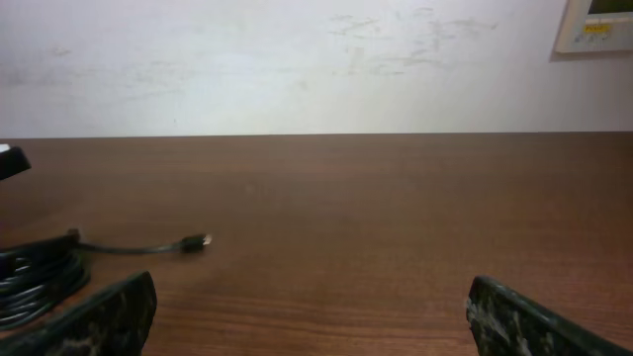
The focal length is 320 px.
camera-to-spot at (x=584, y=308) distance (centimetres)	27.4
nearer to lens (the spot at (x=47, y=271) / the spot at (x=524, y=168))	spot at (x=47, y=271)
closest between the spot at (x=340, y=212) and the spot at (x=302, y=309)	spot at (x=302, y=309)
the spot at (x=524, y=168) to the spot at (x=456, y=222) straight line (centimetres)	18.9
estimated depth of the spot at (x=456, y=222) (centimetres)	38.1
